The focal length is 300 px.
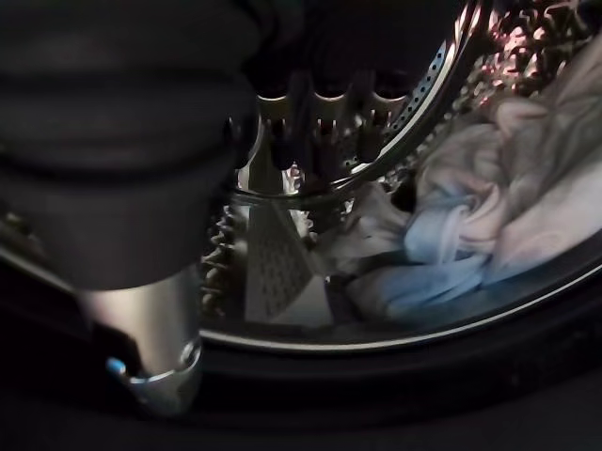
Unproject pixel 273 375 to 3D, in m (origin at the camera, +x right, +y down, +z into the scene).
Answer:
(-0.006, 0.058, 0.128)

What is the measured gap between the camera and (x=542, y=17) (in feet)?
1.022

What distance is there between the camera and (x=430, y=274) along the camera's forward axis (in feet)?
0.661

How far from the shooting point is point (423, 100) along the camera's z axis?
1.560ft

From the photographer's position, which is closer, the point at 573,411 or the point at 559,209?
the point at 573,411

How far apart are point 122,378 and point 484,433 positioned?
0.135 metres

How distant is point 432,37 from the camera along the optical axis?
0.084 meters

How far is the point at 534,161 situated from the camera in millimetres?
202

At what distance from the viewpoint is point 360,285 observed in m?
0.243

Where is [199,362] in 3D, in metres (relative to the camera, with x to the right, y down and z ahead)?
(-0.025, 0.036, 0.087)

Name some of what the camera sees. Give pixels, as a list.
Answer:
- drum [281, 254]

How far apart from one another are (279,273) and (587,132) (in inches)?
9.35

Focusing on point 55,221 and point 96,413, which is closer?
point 55,221

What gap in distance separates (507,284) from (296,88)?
0.161 metres

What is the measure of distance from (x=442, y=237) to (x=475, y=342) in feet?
0.231

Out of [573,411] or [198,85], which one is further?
[573,411]

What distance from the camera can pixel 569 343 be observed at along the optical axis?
136 mm

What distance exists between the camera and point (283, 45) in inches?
3.43
